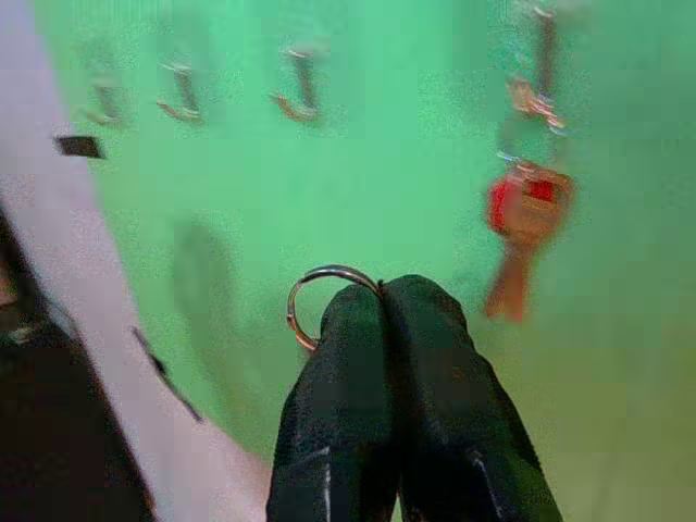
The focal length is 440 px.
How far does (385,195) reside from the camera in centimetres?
15.7

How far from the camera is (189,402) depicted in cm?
42.4

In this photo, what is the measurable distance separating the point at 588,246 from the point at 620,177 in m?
0.020

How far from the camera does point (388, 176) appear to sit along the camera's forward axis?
153 mm

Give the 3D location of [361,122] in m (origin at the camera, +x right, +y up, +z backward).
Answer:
(0.005, 0.046, -0.152)

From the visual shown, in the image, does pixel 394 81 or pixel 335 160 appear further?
pixel 335 160

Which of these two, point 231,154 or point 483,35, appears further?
point 231,154

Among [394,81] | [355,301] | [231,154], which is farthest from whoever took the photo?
[231,154]

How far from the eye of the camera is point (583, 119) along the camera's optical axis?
104mm

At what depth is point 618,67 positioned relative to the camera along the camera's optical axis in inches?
3.79

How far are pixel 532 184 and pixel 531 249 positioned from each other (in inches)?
0.76

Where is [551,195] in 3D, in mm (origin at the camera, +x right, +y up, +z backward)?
(54, 16, -117)

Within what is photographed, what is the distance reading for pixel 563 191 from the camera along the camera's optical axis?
114 mm

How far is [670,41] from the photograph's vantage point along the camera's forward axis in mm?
90

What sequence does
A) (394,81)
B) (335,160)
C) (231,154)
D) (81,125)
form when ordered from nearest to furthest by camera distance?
(394,81) < (335,160) < (231,154) < (81,125)

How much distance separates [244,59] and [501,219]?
0.121 metres

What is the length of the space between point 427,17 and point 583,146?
5.5cm

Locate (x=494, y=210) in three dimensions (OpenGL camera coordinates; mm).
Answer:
(43, 13, -129)

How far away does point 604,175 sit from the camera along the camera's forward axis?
0.349 feet

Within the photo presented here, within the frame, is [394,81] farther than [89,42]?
No

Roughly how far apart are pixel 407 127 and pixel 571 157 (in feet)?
0.166

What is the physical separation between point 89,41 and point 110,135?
5.7 centimetres

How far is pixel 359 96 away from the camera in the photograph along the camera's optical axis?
0.149m
